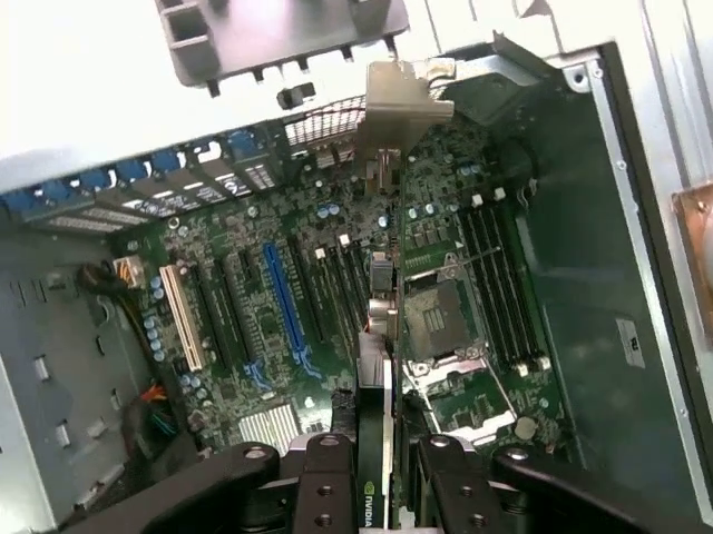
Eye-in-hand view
How far off is the silver bracket at (x=407, y=100) from whoever took this picture? (Unit: cm) Around 12.1 centimetres.
Tell me the distance from the viewpoint to the card at (x=379, y=367). (Unit: cm) Approximately 14.1 centimetres.
Please report the distance between the lens and the square silver processor socket at (x=435, y=317). (Unit: cm) Estimated at 37.3 centimetres.
Of pixel (x=149, y=130) and pixel (x=306, y=418), which one is farther from the camera? I think pixel (x=306, y=418).
Estimate the camera's range to pixel (x=630, y=415). (Unit: cm) I'd estimate 28.3 centimetres.
